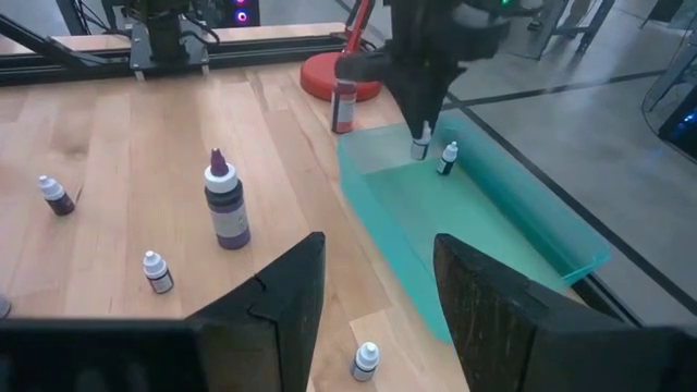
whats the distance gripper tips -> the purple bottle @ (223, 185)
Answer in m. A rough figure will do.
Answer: About 0.24 m
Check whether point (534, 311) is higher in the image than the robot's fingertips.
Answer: No
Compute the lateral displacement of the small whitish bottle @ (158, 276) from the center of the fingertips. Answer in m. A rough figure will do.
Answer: 0.18 m to the left
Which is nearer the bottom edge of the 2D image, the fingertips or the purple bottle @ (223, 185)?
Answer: The fingertips
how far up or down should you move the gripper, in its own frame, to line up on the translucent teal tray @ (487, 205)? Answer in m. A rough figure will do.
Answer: 0.12 m down
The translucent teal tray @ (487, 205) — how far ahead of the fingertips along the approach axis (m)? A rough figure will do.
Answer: About 0.33 m
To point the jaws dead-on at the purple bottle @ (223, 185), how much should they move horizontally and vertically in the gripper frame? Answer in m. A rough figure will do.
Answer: 0.12 m to the left, 0.05 m down
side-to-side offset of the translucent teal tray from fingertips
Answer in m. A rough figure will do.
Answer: 0.17 m to the right
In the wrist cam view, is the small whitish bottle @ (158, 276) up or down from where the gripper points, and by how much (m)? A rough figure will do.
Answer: 0.12 m down
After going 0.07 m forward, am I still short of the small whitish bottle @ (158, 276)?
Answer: Yes
